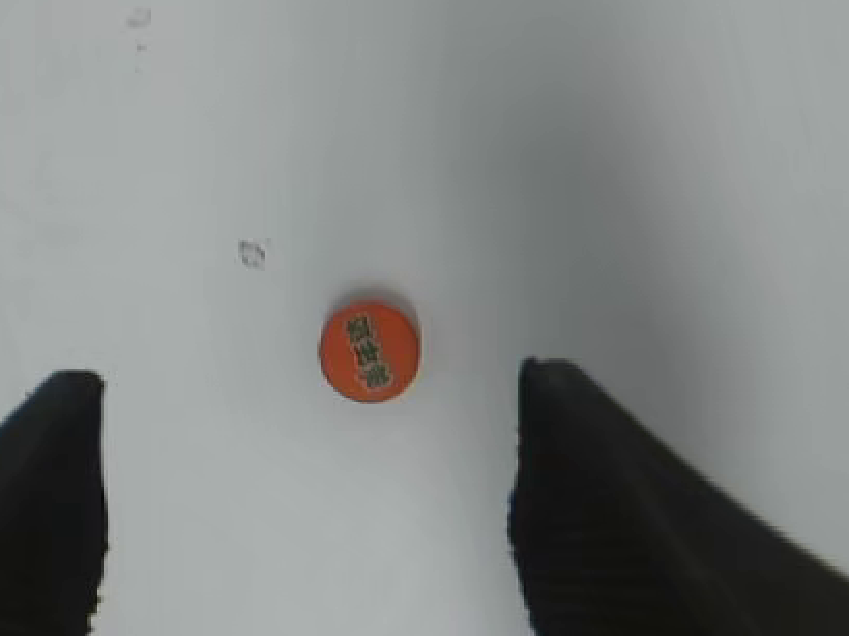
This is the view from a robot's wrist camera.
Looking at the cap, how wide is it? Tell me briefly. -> Best guess: 1.1 inches.
